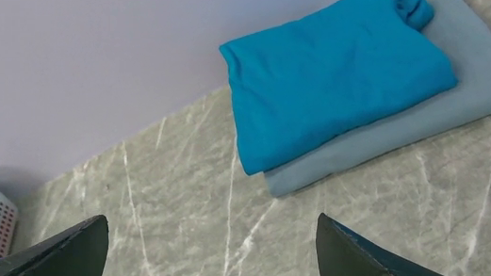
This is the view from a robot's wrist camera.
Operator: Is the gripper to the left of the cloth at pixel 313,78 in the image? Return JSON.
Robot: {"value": true}
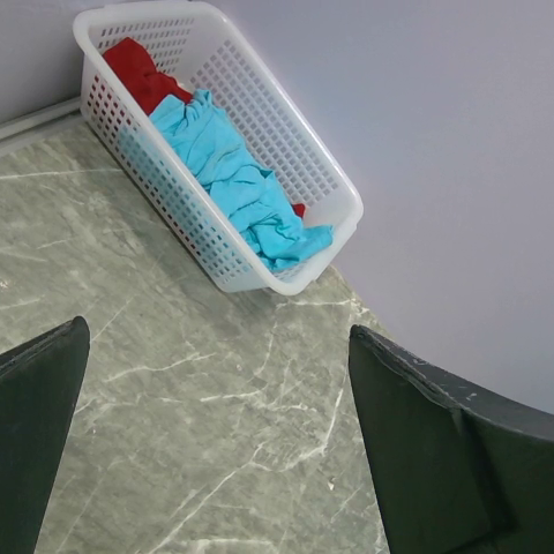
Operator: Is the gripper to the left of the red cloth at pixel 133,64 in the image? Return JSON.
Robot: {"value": false}
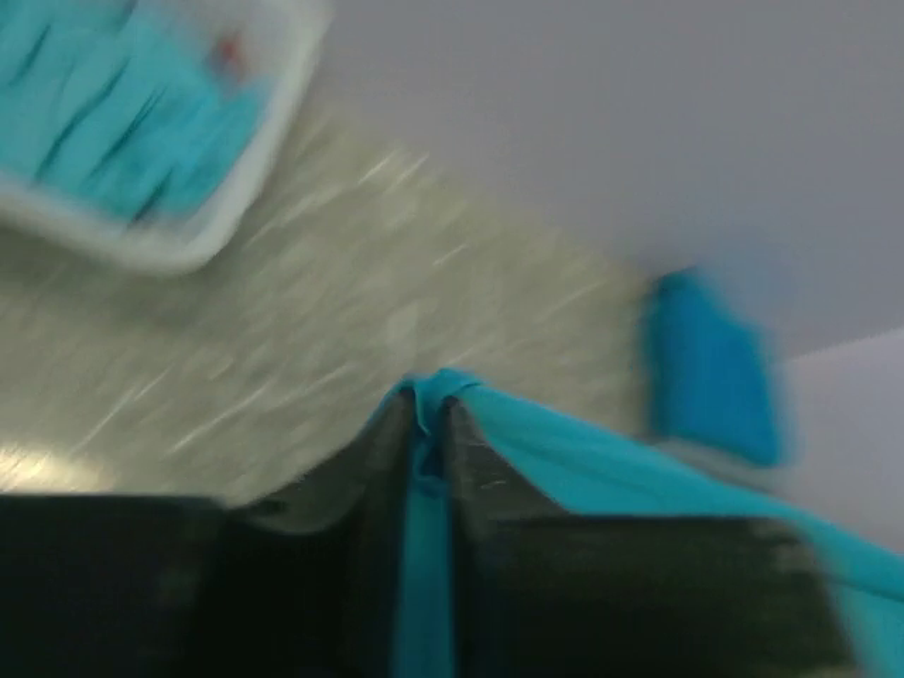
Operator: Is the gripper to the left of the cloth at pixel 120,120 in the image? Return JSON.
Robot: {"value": false}
